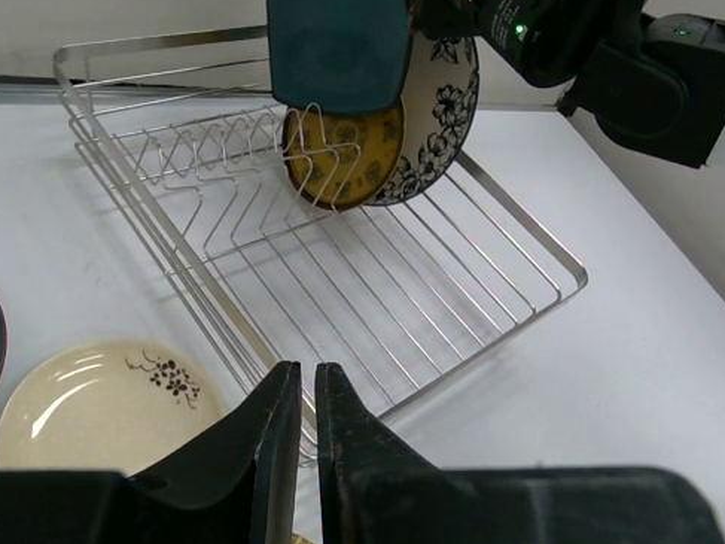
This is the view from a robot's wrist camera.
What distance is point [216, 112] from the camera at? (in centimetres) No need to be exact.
66 centimetres
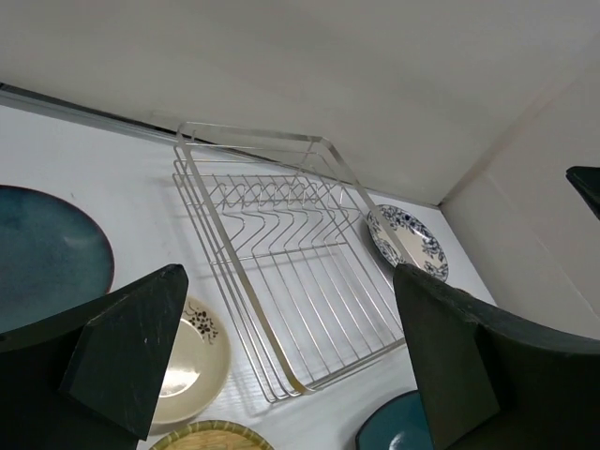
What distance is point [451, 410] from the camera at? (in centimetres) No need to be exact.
9 centimetres
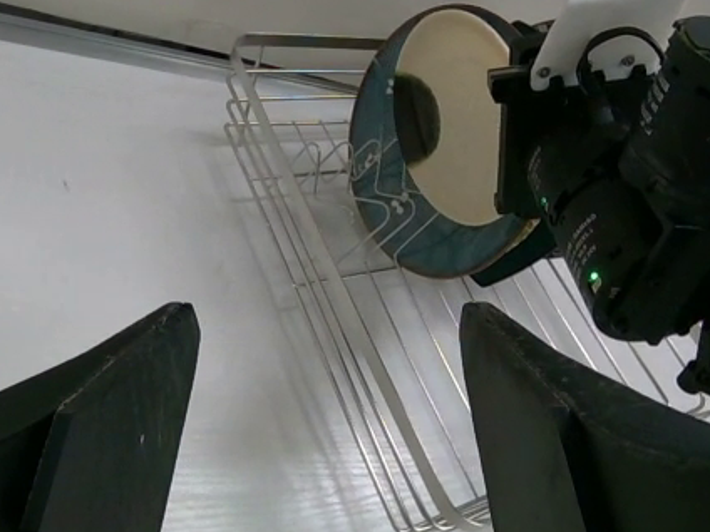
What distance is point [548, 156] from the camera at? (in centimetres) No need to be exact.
30 centimetres
